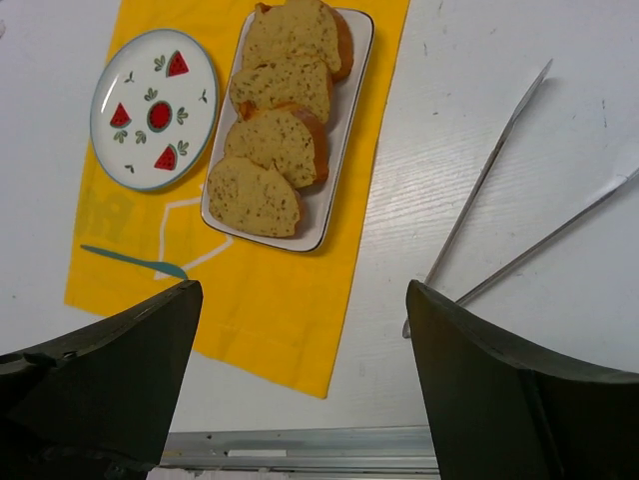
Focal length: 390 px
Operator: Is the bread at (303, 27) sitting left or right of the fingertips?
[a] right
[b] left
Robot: b
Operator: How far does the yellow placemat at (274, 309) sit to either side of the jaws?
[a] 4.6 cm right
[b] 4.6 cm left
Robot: b
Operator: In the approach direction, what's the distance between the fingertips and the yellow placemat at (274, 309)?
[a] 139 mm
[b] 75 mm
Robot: a
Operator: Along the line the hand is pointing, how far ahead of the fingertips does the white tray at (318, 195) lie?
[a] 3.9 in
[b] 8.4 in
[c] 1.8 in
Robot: b
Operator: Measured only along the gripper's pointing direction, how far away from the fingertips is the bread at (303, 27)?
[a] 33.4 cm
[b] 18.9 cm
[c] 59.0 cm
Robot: a
